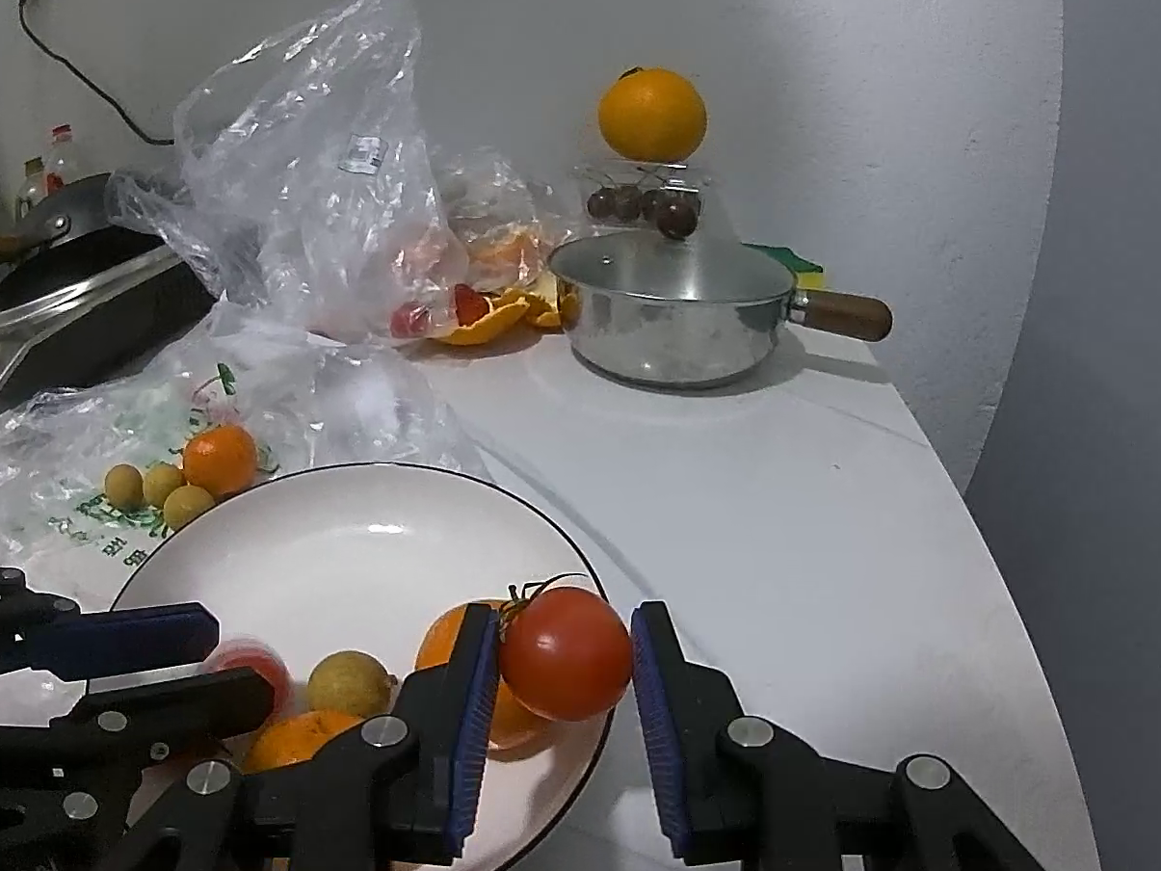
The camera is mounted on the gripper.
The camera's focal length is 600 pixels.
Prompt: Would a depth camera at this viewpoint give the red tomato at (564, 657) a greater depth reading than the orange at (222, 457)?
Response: no

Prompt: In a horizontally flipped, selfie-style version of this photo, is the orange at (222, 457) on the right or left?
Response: right

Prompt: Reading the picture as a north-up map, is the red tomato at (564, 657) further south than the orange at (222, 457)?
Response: yes

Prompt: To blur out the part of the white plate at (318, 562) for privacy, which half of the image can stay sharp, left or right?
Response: right

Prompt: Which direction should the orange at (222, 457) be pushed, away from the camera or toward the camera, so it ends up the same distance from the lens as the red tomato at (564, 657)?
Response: toward the camera

